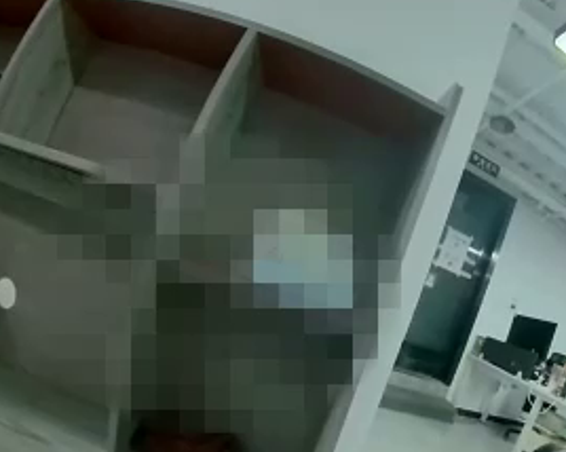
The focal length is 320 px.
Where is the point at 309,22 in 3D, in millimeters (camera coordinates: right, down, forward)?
(27, -351, 537)

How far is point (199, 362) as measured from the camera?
18.02 inches

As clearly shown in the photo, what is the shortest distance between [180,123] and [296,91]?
17.8 cm

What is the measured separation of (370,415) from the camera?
1.466 ft

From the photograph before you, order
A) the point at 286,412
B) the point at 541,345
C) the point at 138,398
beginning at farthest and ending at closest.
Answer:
the point at 541,345 > the point at 286,412 > the point at 138,398

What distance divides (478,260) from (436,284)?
1.815 ft

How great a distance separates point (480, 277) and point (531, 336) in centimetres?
87.6

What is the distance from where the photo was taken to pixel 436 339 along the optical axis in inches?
114.67

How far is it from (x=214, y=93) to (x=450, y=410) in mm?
3310

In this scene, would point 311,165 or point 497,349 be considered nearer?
point 311,165

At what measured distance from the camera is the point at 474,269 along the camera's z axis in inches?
116.36

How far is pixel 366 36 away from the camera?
52.9 centimetres

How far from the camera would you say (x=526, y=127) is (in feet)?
7.194

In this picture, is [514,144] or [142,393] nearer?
[142,393]

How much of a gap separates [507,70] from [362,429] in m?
2.493

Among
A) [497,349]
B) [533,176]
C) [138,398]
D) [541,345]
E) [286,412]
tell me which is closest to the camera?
[138,398]

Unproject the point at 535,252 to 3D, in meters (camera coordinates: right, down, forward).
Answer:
(2.777, 0.167, 2.840)

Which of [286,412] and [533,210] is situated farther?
[533,210]

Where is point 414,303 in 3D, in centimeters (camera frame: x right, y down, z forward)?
(20.7, 11.9, 46.6)

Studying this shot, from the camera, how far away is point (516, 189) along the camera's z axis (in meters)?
3.003

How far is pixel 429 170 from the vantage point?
35.3 centimetres

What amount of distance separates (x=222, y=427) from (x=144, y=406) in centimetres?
12.1

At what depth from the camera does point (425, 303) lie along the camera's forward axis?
9.822 ft
